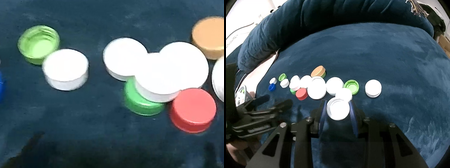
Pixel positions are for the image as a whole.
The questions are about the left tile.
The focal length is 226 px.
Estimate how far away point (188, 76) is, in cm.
15.3
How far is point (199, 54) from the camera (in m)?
0.162
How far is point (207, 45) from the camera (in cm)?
16.4
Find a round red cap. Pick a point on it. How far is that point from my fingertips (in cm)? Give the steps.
Where the fingertips would meet: at (137, 132), depth ~ 13.1 cm
Round red cap: at (193, 109), depth ~ 13.7 cm
Forward = object depth - fingertip depth = 13.7 - 13.1 = 0.6 cm
Right of the fingertips ~ 3.5 cm
Down from the fingertips ~ -1.2 cm
Total distance = sqrt(forward**2 + right**2 + down**2) = sqrt(0.6**2 + 3.5**2 + (-1.2)**2) = 3.7 cm
